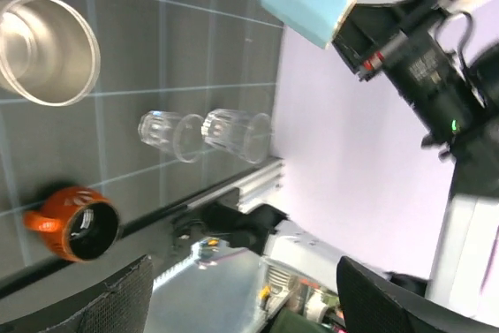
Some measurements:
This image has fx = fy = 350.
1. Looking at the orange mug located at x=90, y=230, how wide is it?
8.4 cm
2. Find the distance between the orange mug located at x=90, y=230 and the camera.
41.4 cm
